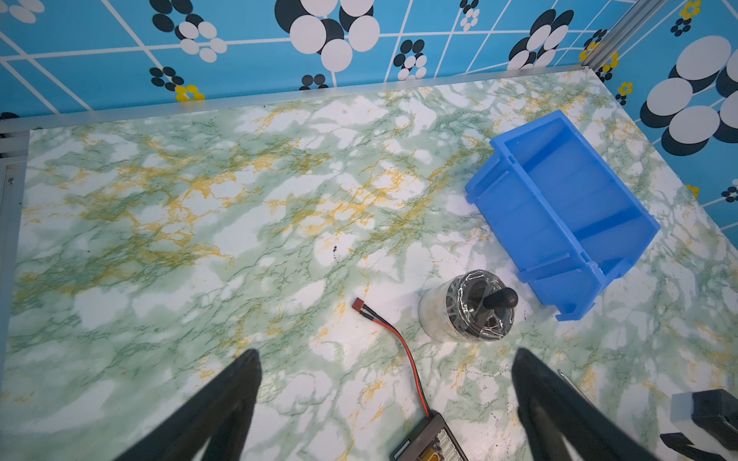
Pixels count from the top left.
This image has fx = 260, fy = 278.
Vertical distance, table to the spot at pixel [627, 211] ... 9.5 centimeters
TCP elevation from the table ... 23.9 centimeters
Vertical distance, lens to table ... 34.3 centimeters
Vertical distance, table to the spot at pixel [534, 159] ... 4.3 centimeters
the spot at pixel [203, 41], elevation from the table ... 6.7 centimeters
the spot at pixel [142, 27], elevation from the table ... 8.5 centimeters
